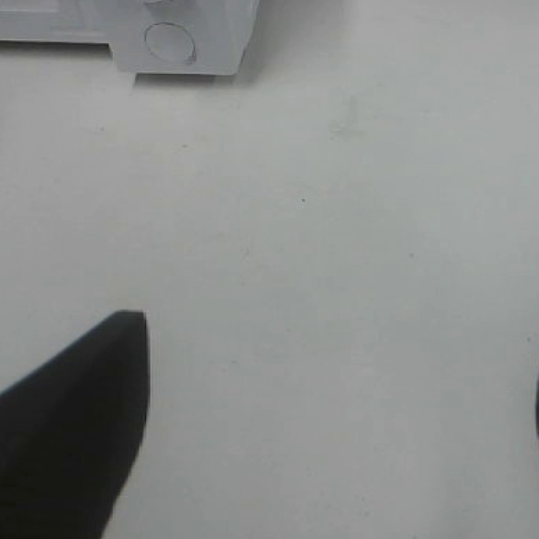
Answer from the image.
By my estimate, the button @ <170, 42> is 509 mm from the camera.
Compared with the jaws, the button @ <170, 42> is off to the left.
